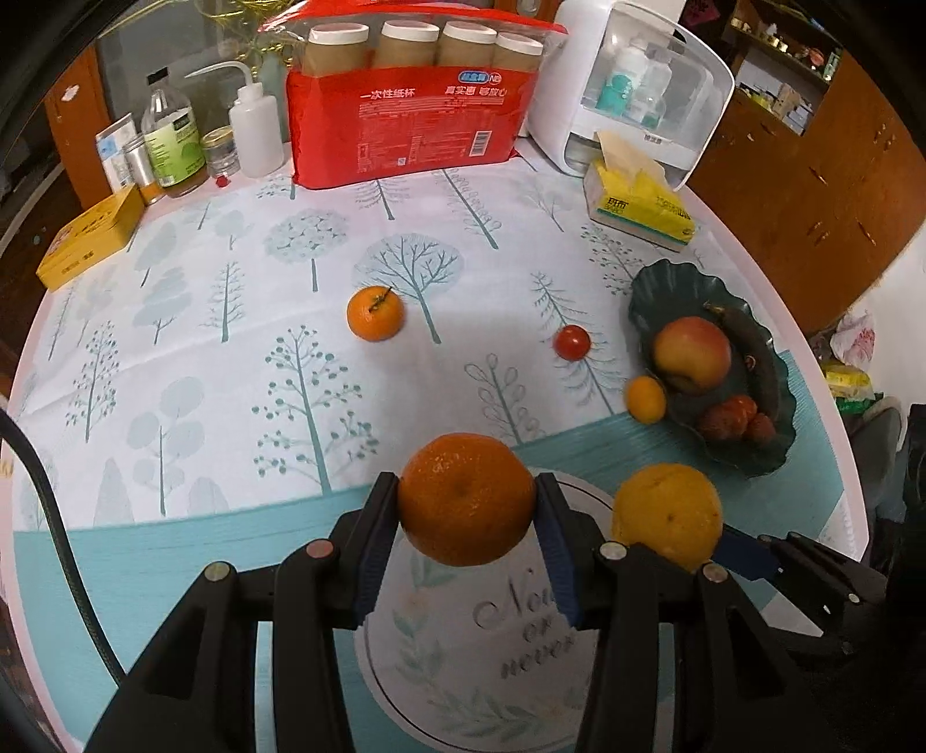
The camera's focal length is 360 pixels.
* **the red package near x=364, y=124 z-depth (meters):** 0.269
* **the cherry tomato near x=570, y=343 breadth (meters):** 0.027
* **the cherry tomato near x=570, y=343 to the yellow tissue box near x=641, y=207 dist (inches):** 9.3
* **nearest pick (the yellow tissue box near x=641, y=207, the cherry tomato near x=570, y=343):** cherry tomato
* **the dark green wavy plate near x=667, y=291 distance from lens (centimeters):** 31.5
